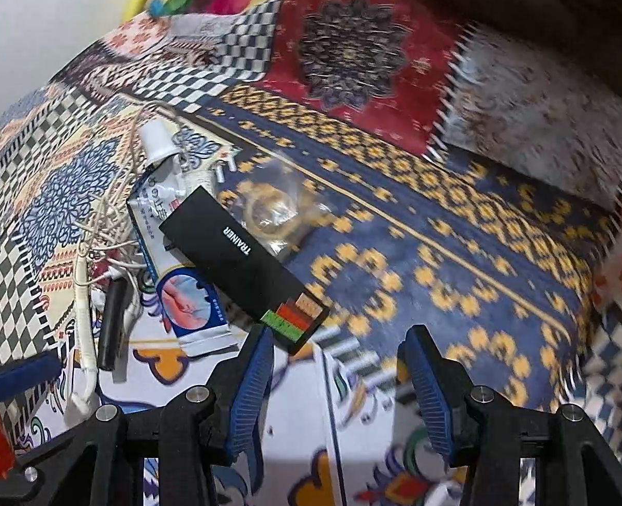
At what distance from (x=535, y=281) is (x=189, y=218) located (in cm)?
16.0

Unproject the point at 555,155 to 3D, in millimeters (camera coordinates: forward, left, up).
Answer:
(165, -168, 69)

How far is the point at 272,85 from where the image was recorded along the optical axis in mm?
301

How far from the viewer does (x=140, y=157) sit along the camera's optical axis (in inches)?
8.22

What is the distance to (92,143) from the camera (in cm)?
23.8

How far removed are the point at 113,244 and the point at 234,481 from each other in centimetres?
14.8

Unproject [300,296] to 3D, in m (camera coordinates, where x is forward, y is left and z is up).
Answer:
(0.129, 0.004, -0.018)

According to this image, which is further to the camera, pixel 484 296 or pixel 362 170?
pixel 362 170

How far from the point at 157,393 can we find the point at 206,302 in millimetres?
53

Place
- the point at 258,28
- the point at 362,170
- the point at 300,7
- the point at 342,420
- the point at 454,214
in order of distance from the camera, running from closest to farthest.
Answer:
the point at 342,420
the point at 454,214
the point at 362,170
the point at 300,7
the point at 258,28

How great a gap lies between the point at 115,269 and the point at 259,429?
4.03 inches

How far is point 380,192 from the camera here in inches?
6.42

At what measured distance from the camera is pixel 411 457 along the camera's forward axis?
0.333 ft

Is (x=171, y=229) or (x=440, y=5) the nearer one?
(x=171, y=229)

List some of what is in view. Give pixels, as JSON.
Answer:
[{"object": "crumpled clear wrapper", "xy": [278, 213]}]

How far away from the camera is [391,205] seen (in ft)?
0.52

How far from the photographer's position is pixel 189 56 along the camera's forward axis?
0.38 meters

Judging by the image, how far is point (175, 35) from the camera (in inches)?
17.63
